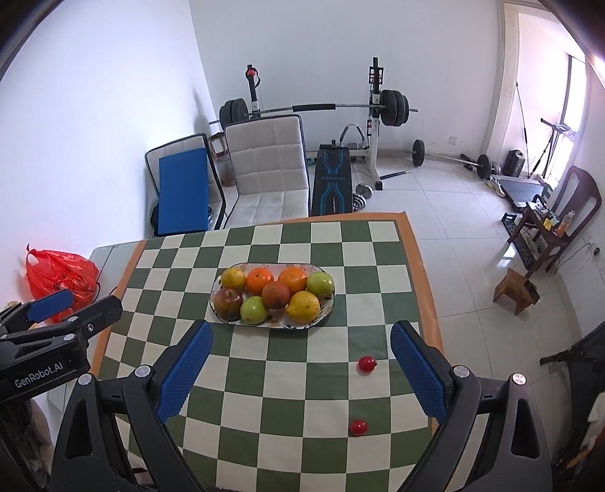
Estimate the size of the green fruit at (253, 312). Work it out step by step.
Actual size ~ 5.3 cm
Edges: (246, 299), (259, 323)
Size in the image = sqrt((259 - 246)**2 + (323 - 299)**2) = 27 px
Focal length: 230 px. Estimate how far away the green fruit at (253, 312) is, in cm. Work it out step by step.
Distance = focal length * actual size / size in the image = 230 * 5.3 / 27 = 45.1 cm
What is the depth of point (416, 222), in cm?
158.7
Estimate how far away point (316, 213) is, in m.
1.57
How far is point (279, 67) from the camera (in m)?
1.55
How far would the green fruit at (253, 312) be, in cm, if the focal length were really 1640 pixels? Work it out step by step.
Distance = focal length * actual size / size in the image = 1640 * 5.3 / 27 = 321.9 cm
